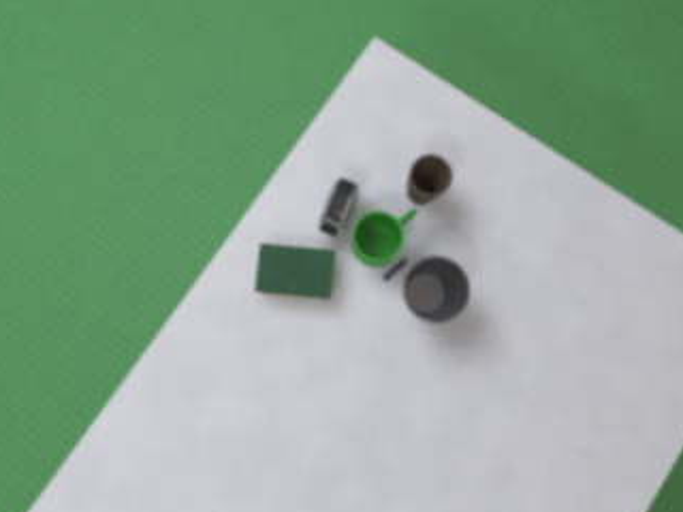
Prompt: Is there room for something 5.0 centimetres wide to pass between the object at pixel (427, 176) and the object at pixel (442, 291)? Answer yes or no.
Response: yes

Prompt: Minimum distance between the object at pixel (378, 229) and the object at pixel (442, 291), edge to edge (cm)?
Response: around 2.7 centimetres

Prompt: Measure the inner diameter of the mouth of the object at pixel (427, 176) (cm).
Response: around 5.6 centimetres

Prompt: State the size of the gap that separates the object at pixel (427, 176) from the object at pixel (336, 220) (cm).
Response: around 6.9 centimetres

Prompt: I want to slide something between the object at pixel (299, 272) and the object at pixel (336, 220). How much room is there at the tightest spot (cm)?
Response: around 1.8 centimetres

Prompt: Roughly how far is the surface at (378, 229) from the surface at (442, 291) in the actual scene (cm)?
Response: around 13.4 centimetres

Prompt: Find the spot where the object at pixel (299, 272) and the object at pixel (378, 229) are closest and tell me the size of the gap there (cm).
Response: around 2.7 centimetres

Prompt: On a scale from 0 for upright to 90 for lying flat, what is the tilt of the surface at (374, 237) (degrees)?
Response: around 89°

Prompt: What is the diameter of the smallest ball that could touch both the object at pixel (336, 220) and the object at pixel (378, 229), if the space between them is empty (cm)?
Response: around 1.5 centimetres

